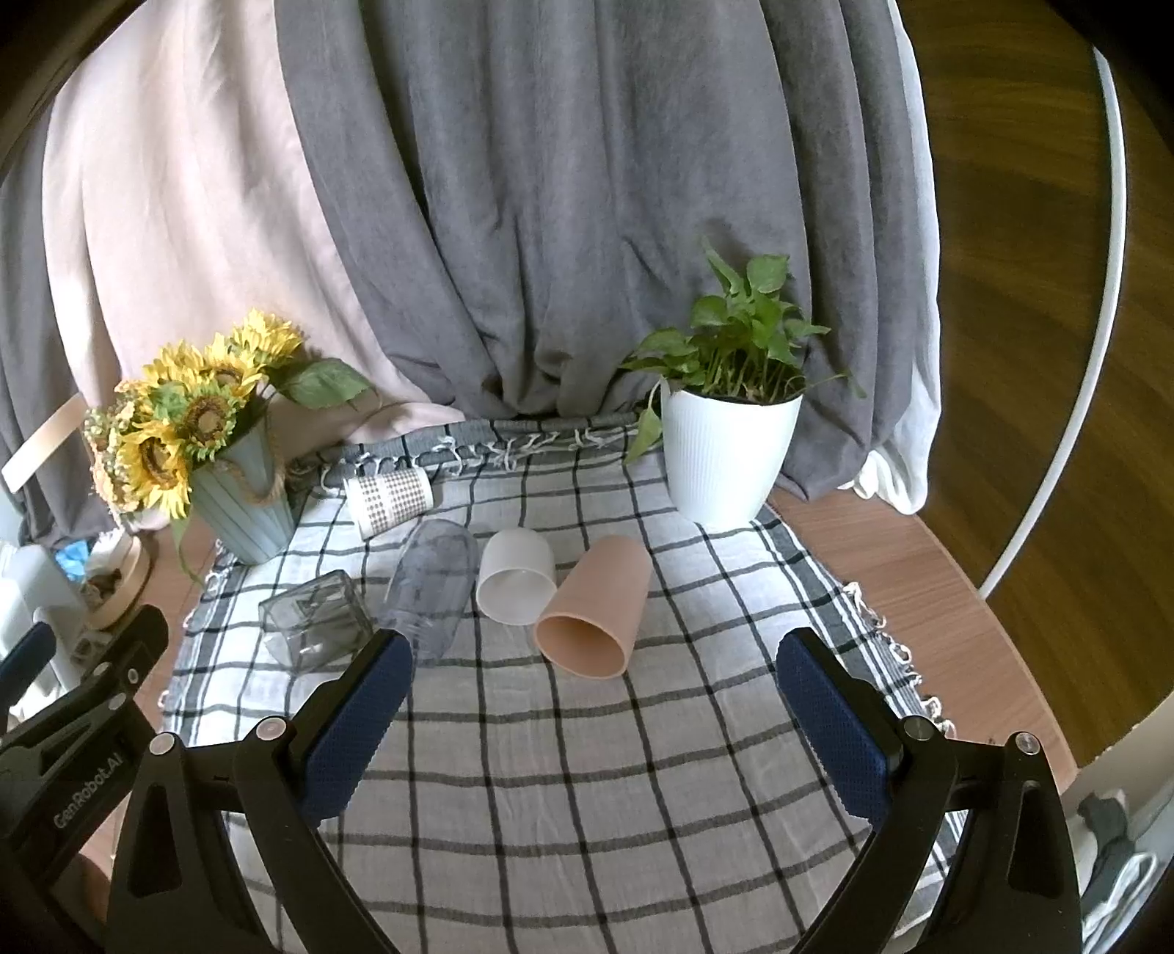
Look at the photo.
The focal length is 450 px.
**Question:** If a robot wrongly reported which side of the gingham paper cup at <381, 501> the pink cup at <605, 614> is on, what did it report, right or left?
**Answer:** left

**Question:** The arm must reach the gingham paper cup at <381, 501>, starting from the pink cup at <605, 614>; which direction across the image is that, left or right?
**Answer:** left

